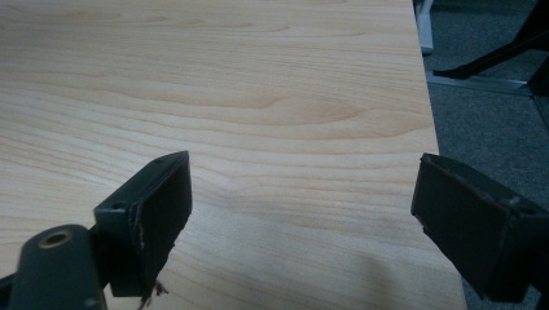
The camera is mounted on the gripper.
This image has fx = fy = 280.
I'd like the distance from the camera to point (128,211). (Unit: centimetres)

6.3 centimetres

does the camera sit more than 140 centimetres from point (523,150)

nope

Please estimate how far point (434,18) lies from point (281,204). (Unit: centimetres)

178.0 centimetres

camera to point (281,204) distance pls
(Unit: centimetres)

13.3 centimetres

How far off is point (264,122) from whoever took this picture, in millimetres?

169 millimetres

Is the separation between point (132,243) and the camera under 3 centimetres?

nope

